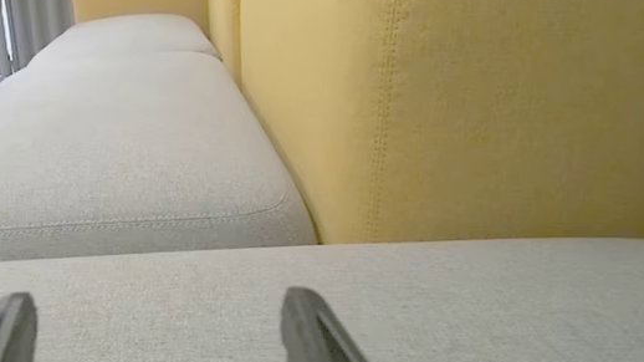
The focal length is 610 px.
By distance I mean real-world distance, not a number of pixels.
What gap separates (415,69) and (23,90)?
2.726ft

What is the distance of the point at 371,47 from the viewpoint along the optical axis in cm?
57.8

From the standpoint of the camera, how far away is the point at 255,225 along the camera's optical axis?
2.100ft

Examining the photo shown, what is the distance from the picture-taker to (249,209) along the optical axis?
0.648m

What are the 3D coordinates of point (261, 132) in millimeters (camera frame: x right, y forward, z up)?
(-89, 928, 71)

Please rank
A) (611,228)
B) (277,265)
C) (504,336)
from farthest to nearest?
(611,228) > (277,265) > (504,336)

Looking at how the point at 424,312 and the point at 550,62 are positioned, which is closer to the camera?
the point at 424,312

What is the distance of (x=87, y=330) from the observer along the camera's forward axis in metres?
0.317

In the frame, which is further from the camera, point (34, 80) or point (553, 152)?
point (34, 80)

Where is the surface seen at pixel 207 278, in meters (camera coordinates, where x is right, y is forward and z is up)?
(-0.073, 0.396, -0.063)

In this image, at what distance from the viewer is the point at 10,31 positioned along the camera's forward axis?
342.3 cm

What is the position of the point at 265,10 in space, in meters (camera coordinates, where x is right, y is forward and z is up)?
(-0.104, 1.138, 0.299)

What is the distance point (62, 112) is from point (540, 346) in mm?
746

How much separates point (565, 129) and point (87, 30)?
1995mm

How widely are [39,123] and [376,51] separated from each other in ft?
1.596

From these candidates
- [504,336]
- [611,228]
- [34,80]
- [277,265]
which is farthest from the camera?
[34,80]

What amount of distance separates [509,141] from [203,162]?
31.2cm

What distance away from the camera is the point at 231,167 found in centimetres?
71.3

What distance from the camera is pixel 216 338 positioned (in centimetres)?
31.9

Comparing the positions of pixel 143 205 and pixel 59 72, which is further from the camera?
pixel 59 72

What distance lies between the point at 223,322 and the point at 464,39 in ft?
1.087

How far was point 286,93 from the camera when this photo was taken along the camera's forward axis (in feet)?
2.986

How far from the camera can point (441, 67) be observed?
562 mm
